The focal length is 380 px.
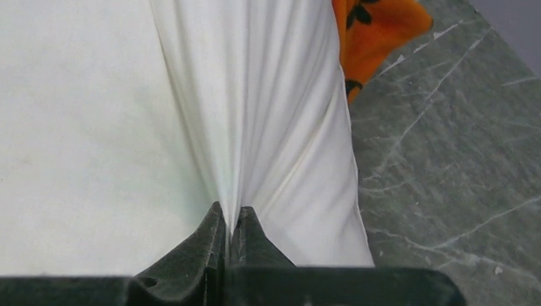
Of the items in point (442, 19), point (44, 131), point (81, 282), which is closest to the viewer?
point (81, 282)

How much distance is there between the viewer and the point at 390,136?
456 mm

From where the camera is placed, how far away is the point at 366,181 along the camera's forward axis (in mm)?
428

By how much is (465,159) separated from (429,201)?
79 millimetres

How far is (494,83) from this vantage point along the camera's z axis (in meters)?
0.522

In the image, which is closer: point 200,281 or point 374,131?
point 200,281

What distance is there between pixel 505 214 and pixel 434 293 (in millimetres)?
499

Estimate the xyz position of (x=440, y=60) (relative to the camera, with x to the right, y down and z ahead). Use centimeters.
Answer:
(22.3, -12.2, 51.5)

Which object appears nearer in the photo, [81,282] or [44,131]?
[81,282]

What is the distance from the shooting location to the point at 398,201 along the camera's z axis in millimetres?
428

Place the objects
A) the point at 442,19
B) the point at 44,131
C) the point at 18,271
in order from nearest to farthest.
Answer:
the point at 18,271 → the point at 44,131 → the point at 442,19

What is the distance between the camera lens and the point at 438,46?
522 mm

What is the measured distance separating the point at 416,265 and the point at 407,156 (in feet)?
0.405

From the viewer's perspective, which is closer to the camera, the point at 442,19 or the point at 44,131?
the point at 44,131

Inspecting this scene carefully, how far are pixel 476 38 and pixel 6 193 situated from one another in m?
0.579

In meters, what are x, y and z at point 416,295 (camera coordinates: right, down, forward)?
(0.013, 0.012, 0.033)

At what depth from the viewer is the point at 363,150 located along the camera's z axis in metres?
0.441

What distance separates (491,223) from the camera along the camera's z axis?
447 mm

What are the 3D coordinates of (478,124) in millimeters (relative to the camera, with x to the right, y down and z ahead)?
(261, -36, 493)

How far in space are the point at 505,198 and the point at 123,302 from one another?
52.3 centimetres

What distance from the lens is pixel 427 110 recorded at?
1.579 feet

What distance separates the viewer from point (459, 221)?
17.24 inches

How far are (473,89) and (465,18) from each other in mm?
114
